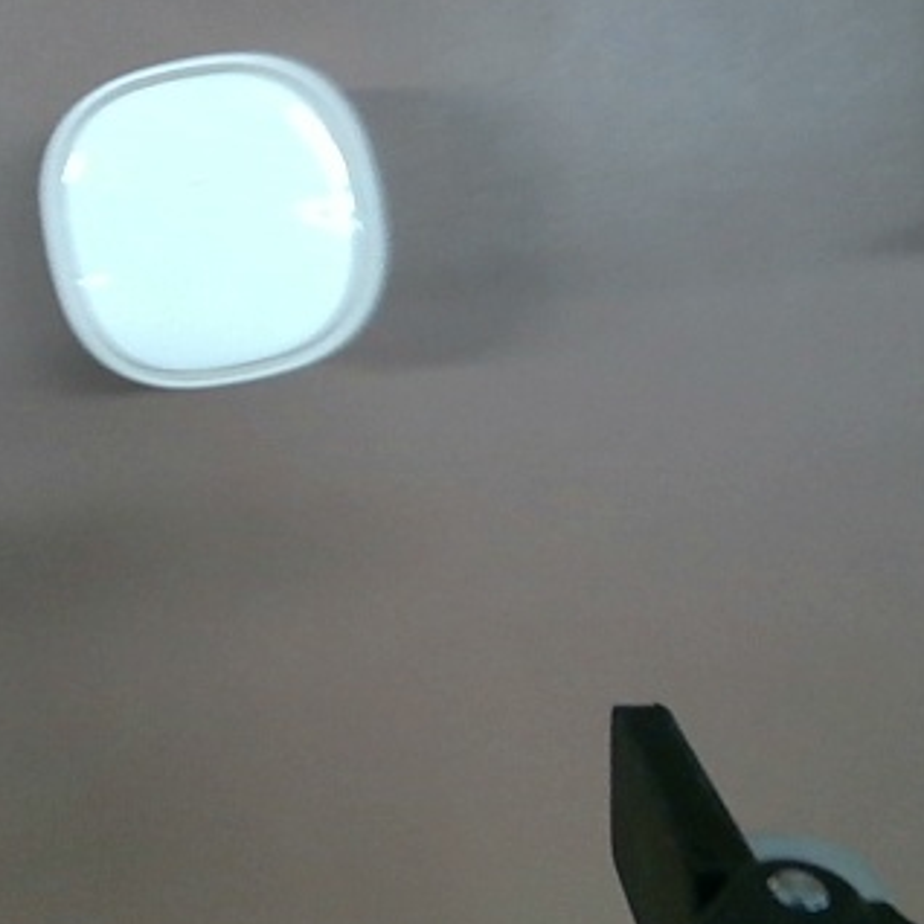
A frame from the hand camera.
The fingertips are 43.4 centimetres off the table.
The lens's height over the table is 58.1 centimetres.
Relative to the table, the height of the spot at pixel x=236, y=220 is 13.5 centimetres.
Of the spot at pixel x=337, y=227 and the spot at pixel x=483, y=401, the spot at pixel x=337, y=227 is higher.
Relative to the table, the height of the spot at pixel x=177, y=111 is 13.2 centimetres.
